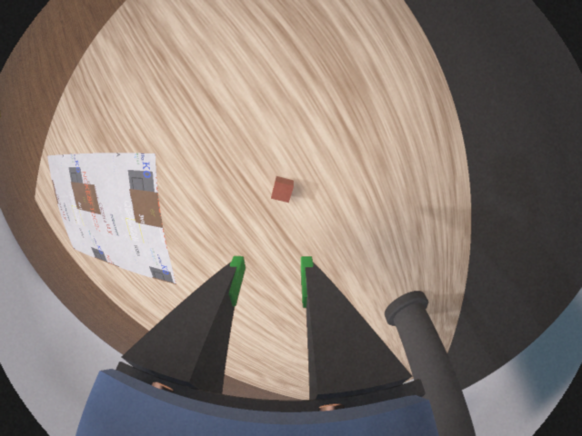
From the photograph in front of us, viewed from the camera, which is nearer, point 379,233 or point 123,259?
point 379,233

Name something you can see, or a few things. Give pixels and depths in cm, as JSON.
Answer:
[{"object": "cube", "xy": [282, 189], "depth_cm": 19.0}]

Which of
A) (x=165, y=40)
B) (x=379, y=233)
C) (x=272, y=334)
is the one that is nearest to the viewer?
(x=165, y=40)

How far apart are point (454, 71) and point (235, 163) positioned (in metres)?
0.258

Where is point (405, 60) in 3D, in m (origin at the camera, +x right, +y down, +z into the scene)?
(0.117, -0.161, 0.139)

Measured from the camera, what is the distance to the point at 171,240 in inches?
9.45

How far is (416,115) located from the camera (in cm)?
16.8

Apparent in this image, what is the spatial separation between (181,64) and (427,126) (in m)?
0.268

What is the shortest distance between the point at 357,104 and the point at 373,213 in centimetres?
12.3

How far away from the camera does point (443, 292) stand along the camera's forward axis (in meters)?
0.313

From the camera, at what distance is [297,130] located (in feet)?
0.590

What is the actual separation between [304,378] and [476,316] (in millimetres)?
536

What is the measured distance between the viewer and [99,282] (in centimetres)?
30.3

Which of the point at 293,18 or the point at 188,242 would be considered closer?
the point at 293,18

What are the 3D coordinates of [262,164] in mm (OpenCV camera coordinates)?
(-29, -53, 196)

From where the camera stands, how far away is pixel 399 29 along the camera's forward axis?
121 mm

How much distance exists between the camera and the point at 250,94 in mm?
162

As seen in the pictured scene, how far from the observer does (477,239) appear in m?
0.226
